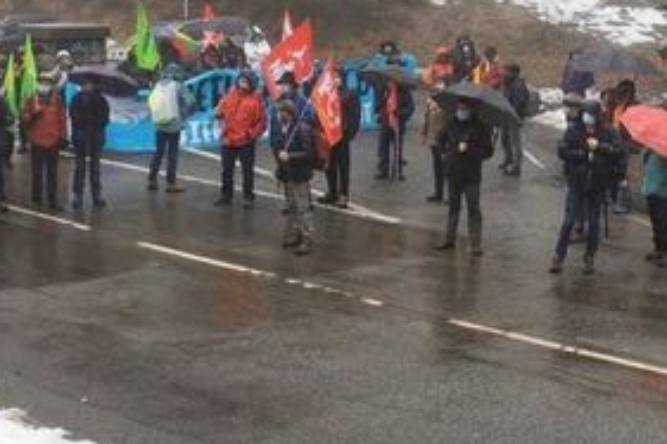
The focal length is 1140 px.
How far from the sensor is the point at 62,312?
34.4 ft

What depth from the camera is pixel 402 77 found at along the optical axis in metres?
17.4

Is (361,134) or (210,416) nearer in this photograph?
(210,416)

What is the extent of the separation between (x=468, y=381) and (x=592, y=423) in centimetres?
113

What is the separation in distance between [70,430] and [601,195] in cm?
720

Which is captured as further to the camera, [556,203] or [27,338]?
[556,203]

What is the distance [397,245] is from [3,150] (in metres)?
5.12

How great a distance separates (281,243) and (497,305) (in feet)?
11.2

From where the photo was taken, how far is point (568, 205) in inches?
500

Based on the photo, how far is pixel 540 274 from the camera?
493 inches

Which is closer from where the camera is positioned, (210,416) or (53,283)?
(210,416)

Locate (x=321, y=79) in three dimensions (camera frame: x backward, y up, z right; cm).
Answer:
(-1454, 183, -15)

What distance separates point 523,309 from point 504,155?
9.30m

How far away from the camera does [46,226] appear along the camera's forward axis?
564 inches

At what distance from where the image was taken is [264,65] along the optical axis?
17.0 m

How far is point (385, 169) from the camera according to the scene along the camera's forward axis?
18.3 m

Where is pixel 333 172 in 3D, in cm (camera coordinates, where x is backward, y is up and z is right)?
(-1599, 70, 0)

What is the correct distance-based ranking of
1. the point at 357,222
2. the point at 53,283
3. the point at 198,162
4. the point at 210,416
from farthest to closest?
the point at 198,162 > the point at 357,222 > the point at 53,283 > the point at 210,416

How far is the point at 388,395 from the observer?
8401mm

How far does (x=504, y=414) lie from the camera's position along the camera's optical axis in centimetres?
809

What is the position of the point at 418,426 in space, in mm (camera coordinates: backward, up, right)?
(-7784, -1372, 574)

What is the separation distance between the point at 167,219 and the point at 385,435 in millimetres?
7864

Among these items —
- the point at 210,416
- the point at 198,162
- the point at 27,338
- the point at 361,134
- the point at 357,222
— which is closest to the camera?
the point at 210,416
